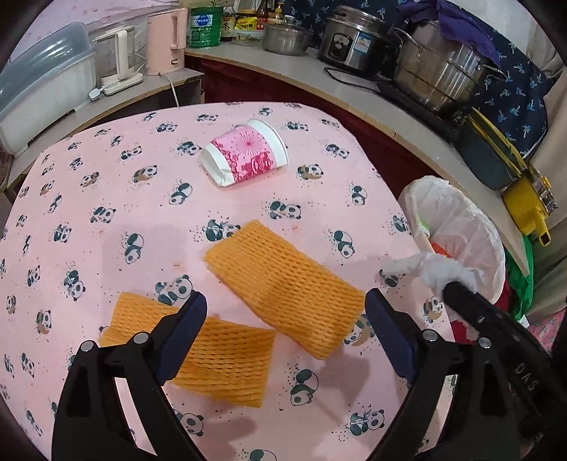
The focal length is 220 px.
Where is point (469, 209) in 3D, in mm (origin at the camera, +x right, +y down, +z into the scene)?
(367, -41, 314)

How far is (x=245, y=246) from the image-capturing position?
194 mm

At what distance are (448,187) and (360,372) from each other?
14.58 inches

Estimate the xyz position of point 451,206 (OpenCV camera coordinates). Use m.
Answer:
(0.344, -0.047, 0.350)

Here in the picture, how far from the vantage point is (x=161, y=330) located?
74 millimetres

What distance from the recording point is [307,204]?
247 mm

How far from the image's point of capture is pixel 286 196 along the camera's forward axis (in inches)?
9.79

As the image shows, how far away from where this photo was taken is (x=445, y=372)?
4.5 centimetres

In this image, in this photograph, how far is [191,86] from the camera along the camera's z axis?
53.4 cm

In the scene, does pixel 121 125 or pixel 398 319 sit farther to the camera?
pixel 121 125

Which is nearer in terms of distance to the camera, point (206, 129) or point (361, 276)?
point (361, 276)

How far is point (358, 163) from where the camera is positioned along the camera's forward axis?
30.3 centimetres

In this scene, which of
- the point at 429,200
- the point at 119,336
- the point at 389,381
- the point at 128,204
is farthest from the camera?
the point at 429,200

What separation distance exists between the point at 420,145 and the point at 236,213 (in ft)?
1.287

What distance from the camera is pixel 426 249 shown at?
0.757 ft

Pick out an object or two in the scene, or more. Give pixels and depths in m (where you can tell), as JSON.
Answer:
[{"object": "counter", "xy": [247, 57], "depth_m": 0.509}, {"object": "green tin", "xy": [205, 26]}, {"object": "pink kettle", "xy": [166, 42]}, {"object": "pink-and-white paper cup", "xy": [245, 156], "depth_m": 0.226}]

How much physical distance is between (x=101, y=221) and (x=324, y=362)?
0.272 meters

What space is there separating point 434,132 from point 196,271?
2.140 feet
